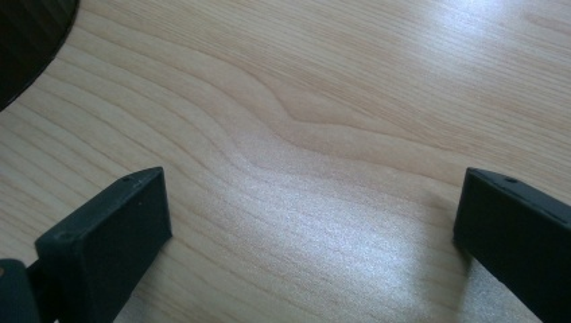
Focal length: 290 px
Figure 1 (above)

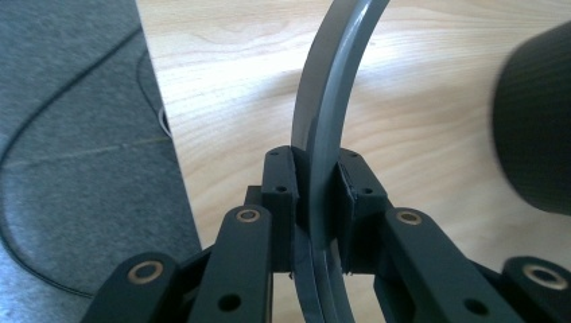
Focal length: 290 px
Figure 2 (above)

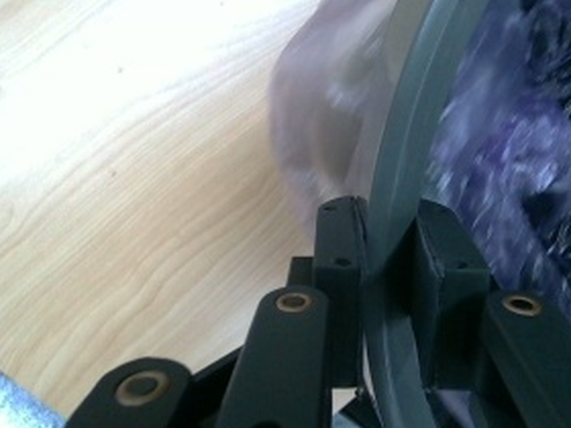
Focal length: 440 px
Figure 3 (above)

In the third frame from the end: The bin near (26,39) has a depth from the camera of 12 cm.
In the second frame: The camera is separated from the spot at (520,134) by 27 cm.
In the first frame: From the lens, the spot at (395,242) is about 10 cm away.
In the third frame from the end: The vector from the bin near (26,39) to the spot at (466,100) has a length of 18 cm.
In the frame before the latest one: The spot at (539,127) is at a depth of 25 cm.
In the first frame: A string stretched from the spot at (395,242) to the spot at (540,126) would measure 8 cm.
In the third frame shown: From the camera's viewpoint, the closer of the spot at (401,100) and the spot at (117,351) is the spot at (401,100).
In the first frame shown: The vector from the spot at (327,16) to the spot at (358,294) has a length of 12 cm.
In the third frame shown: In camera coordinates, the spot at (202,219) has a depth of 39 cm.
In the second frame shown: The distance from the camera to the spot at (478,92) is 29 cm.
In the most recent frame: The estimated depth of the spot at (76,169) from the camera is 37 cm.
